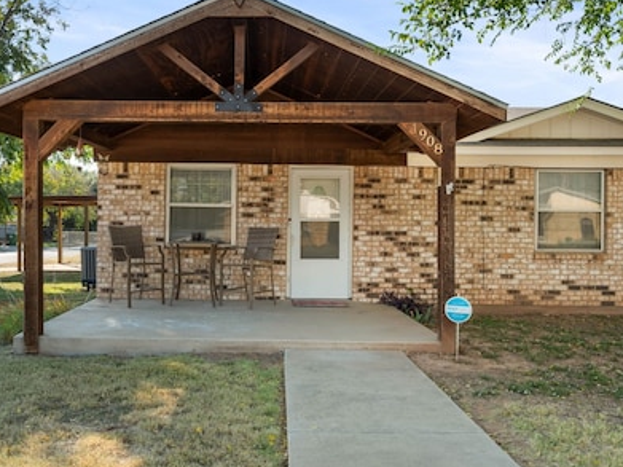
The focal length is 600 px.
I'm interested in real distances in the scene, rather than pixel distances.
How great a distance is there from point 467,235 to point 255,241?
3.22 metres

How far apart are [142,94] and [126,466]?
210 inches

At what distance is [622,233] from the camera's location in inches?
371

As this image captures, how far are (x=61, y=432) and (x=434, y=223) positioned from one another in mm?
6680

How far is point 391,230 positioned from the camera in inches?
358

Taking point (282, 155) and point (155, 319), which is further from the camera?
point (282, 155)

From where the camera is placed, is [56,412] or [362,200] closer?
[56,412]

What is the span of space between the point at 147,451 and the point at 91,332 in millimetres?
3072

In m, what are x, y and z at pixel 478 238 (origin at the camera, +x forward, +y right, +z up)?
(9.25, 2.49, -0.07)

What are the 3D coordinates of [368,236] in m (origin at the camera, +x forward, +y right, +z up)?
(9.07, 0.84, -0.05)

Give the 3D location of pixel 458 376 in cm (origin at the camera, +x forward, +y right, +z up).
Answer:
(538, 127, -126)

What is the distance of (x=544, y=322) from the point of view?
28.3 ft

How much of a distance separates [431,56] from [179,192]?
4.12 m

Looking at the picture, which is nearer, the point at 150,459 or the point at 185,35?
the point at 150,459

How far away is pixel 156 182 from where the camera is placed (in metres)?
8.82

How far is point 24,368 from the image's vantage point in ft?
16.9

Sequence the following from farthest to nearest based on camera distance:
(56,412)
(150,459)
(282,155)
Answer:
(282,155), (56,412), (150,459)

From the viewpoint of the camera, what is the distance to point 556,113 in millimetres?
9001

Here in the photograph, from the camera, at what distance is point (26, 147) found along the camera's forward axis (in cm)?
566

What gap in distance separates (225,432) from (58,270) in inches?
596

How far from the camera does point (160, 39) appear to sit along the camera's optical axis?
5545 millimetres

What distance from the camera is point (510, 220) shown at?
30.5 ft

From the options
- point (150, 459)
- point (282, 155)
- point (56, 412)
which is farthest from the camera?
point (282, 155)
